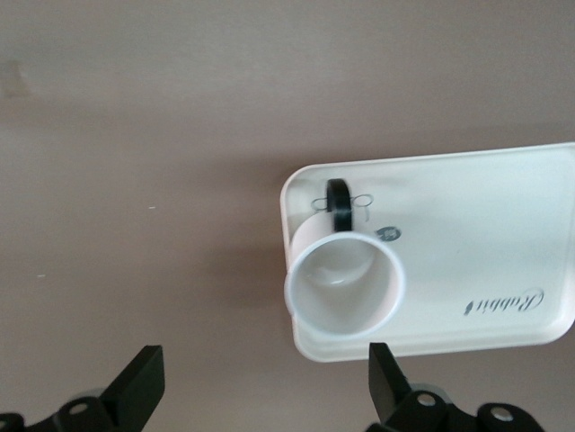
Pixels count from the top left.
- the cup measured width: 9 cm
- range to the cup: 37 cm
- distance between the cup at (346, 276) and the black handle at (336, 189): 12 cm
